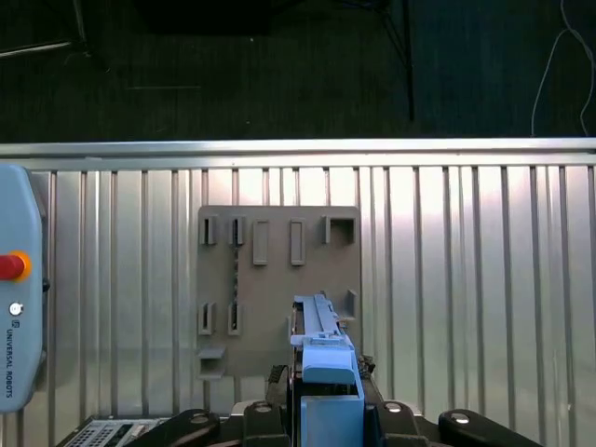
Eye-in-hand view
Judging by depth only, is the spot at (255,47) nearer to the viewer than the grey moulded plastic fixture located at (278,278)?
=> no
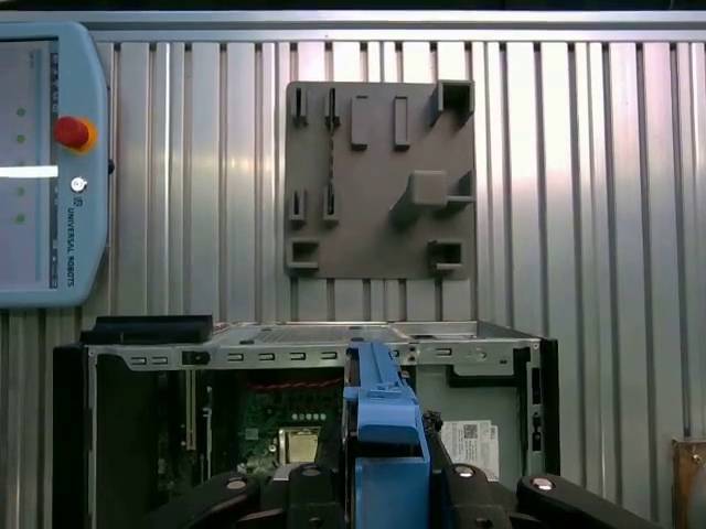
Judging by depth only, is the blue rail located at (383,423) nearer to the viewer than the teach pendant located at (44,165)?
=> yes
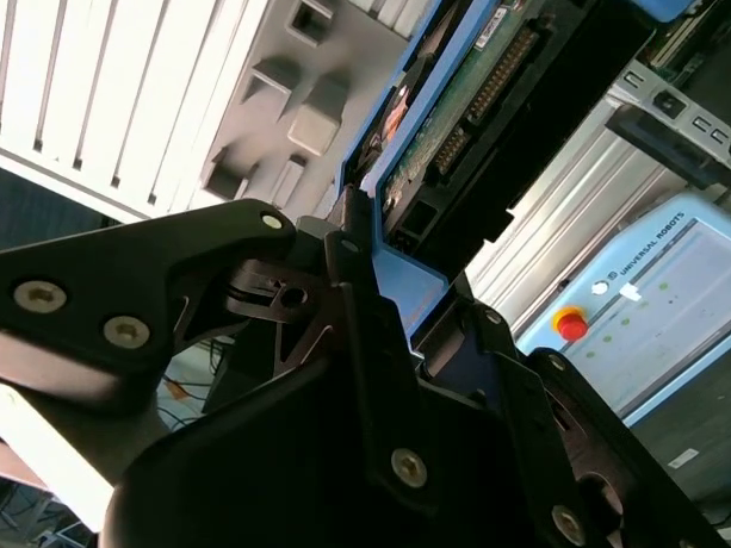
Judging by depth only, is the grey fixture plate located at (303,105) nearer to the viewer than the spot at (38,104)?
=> yes
